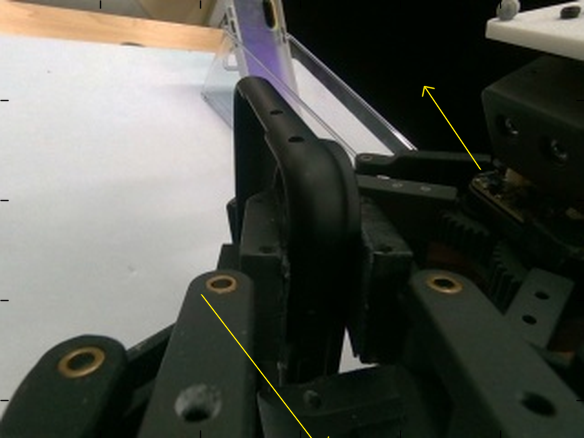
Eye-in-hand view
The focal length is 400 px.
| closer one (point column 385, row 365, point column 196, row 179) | point column 385, row 365 |
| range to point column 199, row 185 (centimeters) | 31 |
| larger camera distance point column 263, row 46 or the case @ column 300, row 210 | point column 263, row 46 |
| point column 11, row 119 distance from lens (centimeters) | 26 |
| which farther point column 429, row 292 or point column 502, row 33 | point column 502, row 33 |
